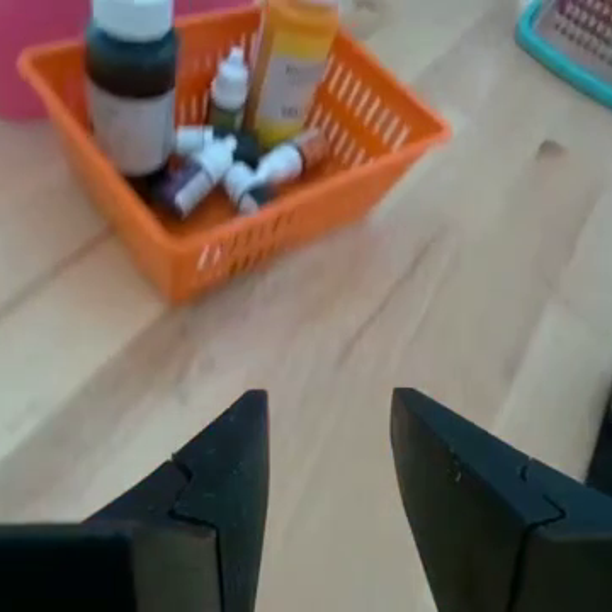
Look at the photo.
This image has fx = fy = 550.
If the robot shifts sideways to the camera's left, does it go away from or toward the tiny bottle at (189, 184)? toward
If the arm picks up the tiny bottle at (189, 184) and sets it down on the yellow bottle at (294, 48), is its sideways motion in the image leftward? no
